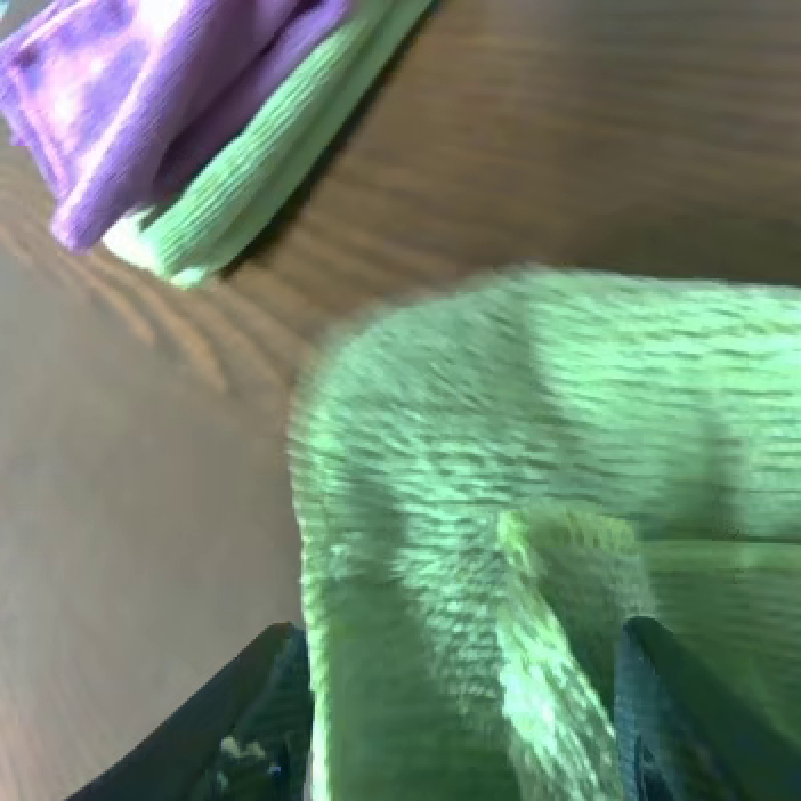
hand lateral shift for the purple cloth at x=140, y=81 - 0.098 m to the left.
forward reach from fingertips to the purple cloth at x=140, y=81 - 0.179 m.
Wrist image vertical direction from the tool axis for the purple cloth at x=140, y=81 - Up.
